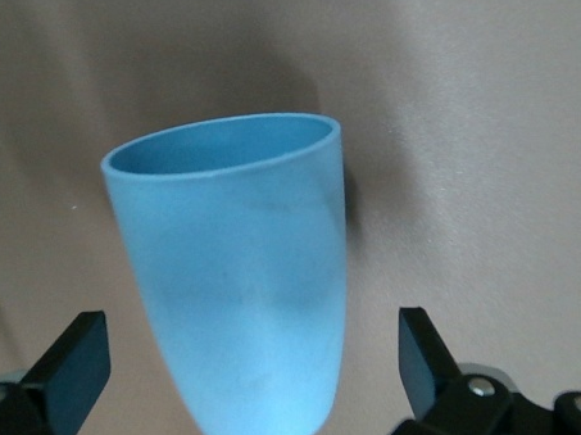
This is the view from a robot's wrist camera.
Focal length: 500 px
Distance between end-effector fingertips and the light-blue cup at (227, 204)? 0.056 metres
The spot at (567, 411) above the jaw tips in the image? no
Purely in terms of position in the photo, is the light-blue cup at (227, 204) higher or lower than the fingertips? higher
